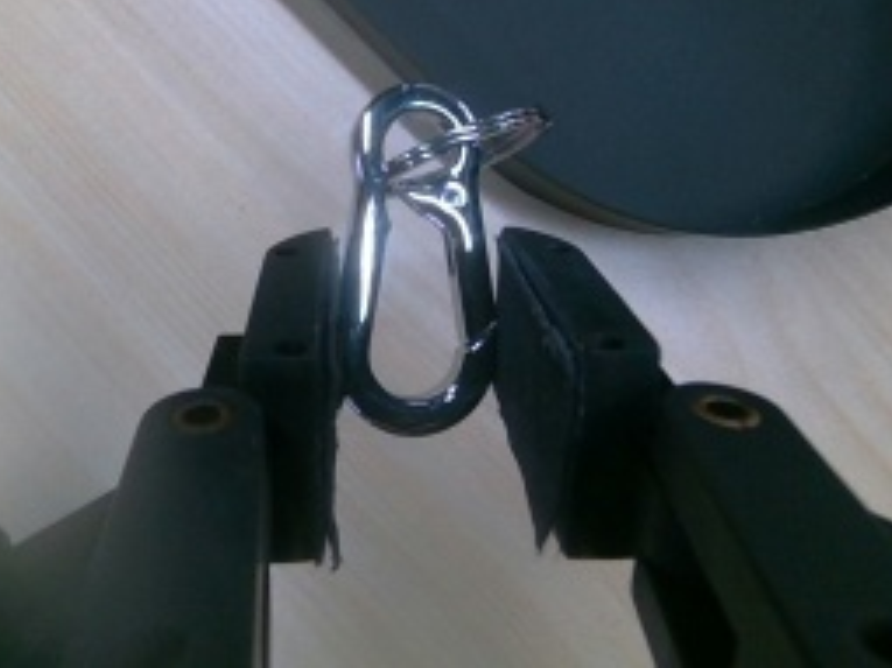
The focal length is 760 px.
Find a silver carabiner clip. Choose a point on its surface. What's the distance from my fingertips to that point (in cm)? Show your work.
Where the fingertips would meet: pixel (408, 292), depth ≈ 11.2 cm
Silver carabiner clip: pixel (477, 141), depth ≈ 11.0 cm
Forward = object depth - fingertip depth = 11.0 - 11.2 = -0.2 cm
Right of the fingertips ≈ 1.0 cm
Down from the fingertips ≈ -2.2 cm
Distance = sqrt(forward^2 + right^2 + down^2) = sqrt((-0.2)^2 + 1.0^2 + (-2.2)^2) = 2.4 cm
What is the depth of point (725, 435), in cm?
6.6
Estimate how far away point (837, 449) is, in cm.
18.2
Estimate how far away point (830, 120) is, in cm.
18.2
